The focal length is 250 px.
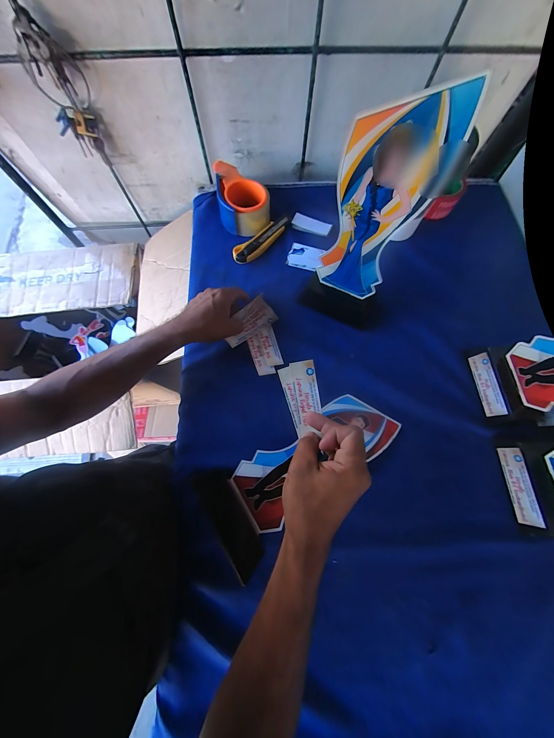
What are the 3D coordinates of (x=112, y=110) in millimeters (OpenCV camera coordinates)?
(-307, -482, 457)

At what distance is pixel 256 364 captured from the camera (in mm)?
421

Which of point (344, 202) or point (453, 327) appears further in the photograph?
point (453, 327)

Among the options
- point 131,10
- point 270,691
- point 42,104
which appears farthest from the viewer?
point 42,104

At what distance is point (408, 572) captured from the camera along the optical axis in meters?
0.337

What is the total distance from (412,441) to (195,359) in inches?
14.92

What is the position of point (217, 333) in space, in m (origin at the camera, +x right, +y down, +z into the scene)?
(-0.093, -0.055, 0.383)

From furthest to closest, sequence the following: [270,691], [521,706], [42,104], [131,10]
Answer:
[42,104] → [131,10] → [521,706] → [270,691]

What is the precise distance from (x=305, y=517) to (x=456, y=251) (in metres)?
0.576

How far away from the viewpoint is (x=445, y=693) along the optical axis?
29.4 cm

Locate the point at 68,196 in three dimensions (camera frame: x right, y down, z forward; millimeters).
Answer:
(-510, -423, 601)

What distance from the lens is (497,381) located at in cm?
38.6

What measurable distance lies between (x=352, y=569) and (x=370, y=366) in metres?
0.301

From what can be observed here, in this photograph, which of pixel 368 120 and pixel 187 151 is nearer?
pixel 368 120

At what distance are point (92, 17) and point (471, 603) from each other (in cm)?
97.3

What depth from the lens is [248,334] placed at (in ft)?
1.461

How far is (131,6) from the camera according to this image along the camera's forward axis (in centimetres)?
34.6

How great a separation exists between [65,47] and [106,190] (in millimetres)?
238

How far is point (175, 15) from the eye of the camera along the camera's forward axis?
35.9 centimetres

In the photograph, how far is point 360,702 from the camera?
0.296 metres

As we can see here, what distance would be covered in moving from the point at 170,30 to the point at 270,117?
0.595 feet

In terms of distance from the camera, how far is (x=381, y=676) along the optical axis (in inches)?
12.00

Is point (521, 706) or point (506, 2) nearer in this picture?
point (521, 706)
